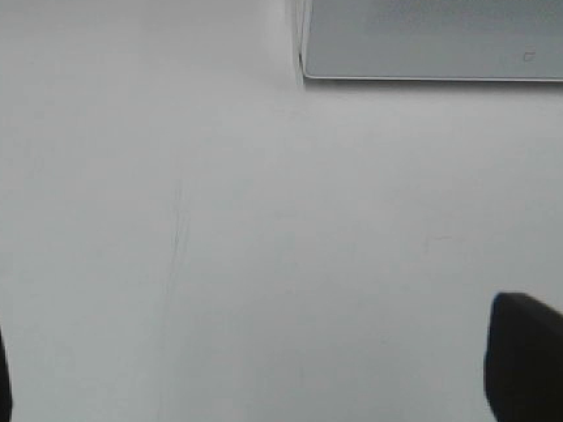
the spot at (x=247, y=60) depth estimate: 569 mm
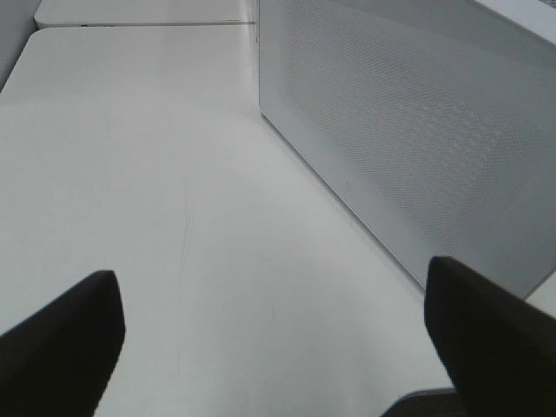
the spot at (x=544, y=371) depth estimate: 73 mm
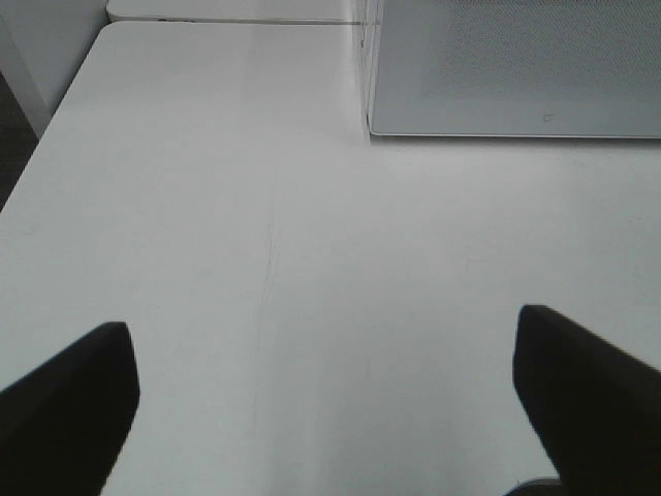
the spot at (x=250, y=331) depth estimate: 401 mm
